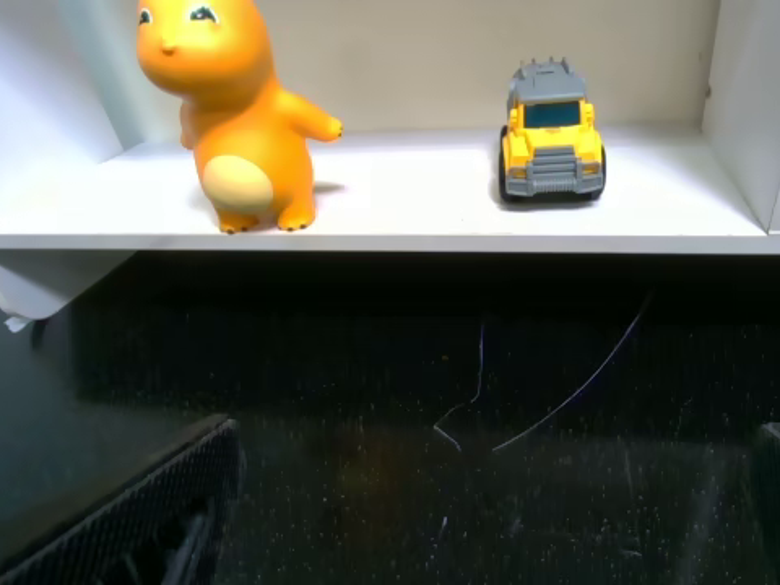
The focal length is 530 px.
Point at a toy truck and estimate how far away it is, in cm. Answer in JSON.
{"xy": [551, 148], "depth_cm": 30.0}
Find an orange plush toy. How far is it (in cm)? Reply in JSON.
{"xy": [205, 47], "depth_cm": 25.6}
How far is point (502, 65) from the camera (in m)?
0.430
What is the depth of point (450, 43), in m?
0.427
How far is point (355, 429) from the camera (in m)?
0.312
